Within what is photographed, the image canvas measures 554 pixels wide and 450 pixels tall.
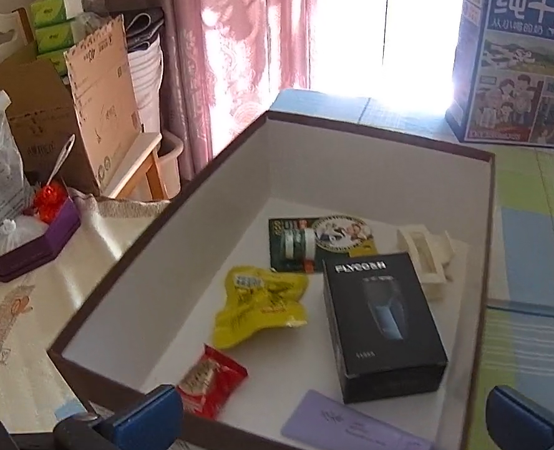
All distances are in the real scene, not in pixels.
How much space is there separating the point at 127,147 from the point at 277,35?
25.37 inches

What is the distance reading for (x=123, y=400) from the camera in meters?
0.238

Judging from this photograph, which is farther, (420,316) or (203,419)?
(420,316)

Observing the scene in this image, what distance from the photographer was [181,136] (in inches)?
69.93

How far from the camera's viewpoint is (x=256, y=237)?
19.62 inches

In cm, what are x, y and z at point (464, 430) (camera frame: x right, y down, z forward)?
(9.3, 10.3, 20.4)

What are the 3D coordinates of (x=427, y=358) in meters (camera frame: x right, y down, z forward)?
(0.108, 0.096, 0.314)

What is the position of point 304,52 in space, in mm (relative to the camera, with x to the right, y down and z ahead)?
(82, -609, 1556)

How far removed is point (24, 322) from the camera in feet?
2.552

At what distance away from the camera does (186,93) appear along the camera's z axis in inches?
65.43

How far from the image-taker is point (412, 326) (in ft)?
1.110

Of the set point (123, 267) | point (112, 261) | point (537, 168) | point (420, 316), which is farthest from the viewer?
point (112, 261)

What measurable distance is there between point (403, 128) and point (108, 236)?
0.631m

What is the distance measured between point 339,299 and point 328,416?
0.095 metres

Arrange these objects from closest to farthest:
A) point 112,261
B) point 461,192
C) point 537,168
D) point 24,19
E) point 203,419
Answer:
point 203,419
point 461,192
point 537,168
point 112,261
point 24,19

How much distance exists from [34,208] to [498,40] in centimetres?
97.4

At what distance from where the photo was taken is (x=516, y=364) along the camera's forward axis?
13.91 inches

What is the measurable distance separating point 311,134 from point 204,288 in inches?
7.46

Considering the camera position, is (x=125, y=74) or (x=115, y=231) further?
(x=125, y=74)

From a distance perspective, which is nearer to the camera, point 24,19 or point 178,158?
point 24,19

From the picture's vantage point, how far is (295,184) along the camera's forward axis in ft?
1.720

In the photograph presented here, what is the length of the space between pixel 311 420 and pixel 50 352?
191 millimetres

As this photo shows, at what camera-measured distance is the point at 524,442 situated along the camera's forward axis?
9.2 centimetres
